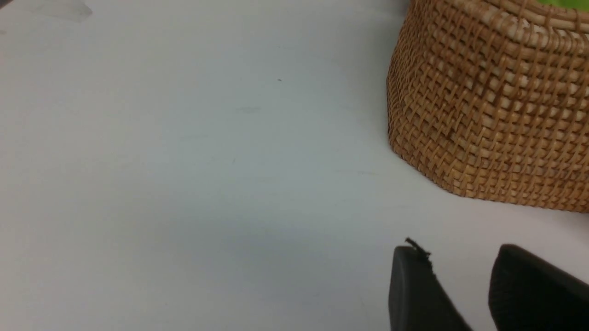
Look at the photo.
Give an estimate of the distance between the point at <522, 74> and the point at <216, 30>. Measure in cm. Reply in plain English. -> Around 28.1 cm.
Tell me the distance from the viewpoint to the point at <522, 74>. Measure in cm. Reply in plain English. -> Looks like 21.0 cm.
Using depth, how far is the point at <36, 78> from the point at <104, 15> in cm? Reply in plain English. -> It comes to 11.0 cm.
What's the z-distance of the point at <104, 15> from the camera in cm? Reply in plain English. -> 39.9 cm or so.
Is the point at <329, 30> at less than 67 cm from the camera? -> Yes.
the depth at the point at <216, 30> in cm? Reply in plain English. -> The depth is 39.8 cm.
Please report the distance between the lens and the point at <69, 286>. Measure in cm. Reply in plain English. -> Roughly 20.7 cm.
